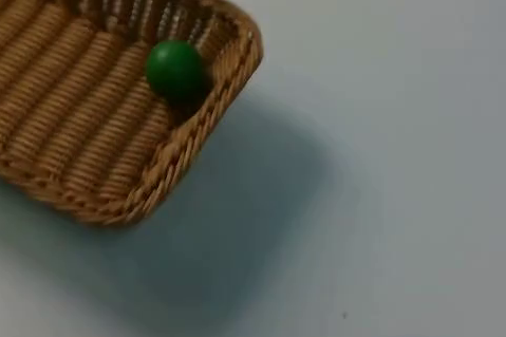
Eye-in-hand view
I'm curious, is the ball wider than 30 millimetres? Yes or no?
Yes
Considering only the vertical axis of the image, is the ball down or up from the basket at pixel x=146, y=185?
Up
